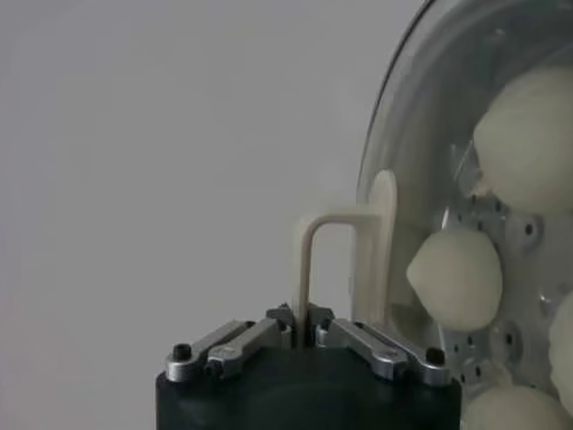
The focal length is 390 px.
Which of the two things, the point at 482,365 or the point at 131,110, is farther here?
the point at 131,110

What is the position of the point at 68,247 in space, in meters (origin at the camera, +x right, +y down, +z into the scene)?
(-0.272, 0.040, 0.472)

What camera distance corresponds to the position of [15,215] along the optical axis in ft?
1.504

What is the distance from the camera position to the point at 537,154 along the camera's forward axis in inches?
8.10

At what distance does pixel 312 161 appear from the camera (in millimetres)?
477

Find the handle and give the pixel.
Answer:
[329,220]

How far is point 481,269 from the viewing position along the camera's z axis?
26.2 centimetres

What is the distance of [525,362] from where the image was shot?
0.794 ft

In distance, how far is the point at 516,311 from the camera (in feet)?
0.831

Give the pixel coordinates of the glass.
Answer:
(404, 140)

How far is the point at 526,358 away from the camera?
0.241 m

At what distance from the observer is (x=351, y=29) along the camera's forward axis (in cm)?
45.8

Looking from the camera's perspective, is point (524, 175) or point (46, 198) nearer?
point (524, 175)

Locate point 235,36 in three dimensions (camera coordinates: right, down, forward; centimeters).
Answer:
(-6.0, -20.7, 44.6)

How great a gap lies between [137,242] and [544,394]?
16.83 inches

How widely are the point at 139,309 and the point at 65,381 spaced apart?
0.146 metres

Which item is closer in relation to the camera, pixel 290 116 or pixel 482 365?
pixel 482 365

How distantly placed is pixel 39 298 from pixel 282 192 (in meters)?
0.340

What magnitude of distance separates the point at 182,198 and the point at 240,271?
119 millimetres
